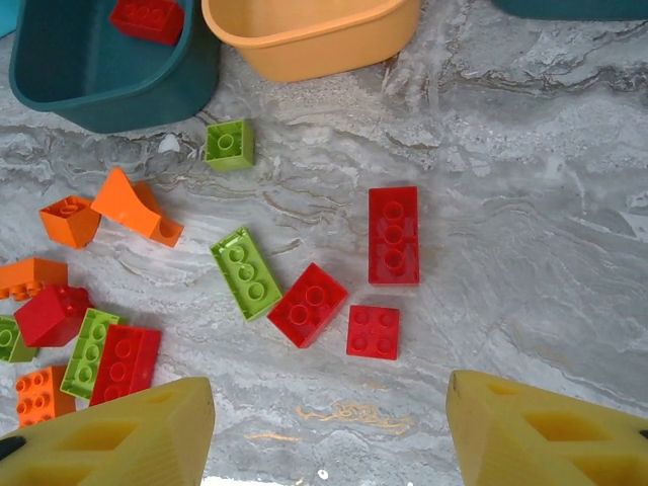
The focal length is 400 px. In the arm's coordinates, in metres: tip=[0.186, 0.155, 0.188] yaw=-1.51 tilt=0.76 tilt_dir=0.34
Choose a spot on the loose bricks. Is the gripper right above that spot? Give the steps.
Loose bricks: pixel (393, 234)
Spot straight below the gripper: (399, 369)
Error right in the picture ≈ 0.004 m
Error up in the picture ≈ 0.084 m
Picture right, in the arm's axes = (cos(yaw), sin(yaw)) = (cos(-1.51), sin(-1.51)) = (0.061, -0.998)
Picture up, in the arm's axes = (-sin(yaw), cos(yaw)) = (0.998, 0.061)
Move = error right × picture right + error up × picture up = 0.004 × (0.061, -0.998) + 0.084 × (0.998, 0.061) = (0.084, 0.001) m
Goal = tip + move = (0.186, 0.155) + (0.084, 0.001) = (0.270, 0.156) m
Length of the move = √(0.084² + 0.001²) = 0.084 m
Lined up (within 0.02 m)? 0.084 ≥ 0.02, so no
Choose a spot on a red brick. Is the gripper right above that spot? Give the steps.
Red brick: pixel (148, 17)
Spot straight below the gripper: (399, 369)
Error right in the picture ≈ -0.199 m
Error up in the picture ≈ 0.307 m
Picture right, in the arm's axes = (cos(yaw), sin(yaw)) = (cos(-1.51), sin(-1.51)) = (0.061, -0.998)
Picture up, in the arm's axes = (-sin(yaw), cos(yaw)) = (0.998, 0.061)
Move = error right × picture right + error up × picture up = -0.199 × (0.061, -0.998) + 0.307 × (0.998, 0.061) = (0.294, 0.217) m
Goal = tip + move = (0.186, 0.155) + (0.294, 0.217) = (0.480, 0.372) m
Length of the move = √(0.294² + 0.217²) = 0.365 m
Lined up (within 0.02 m)? 0.365 ≥ 0.02, so no
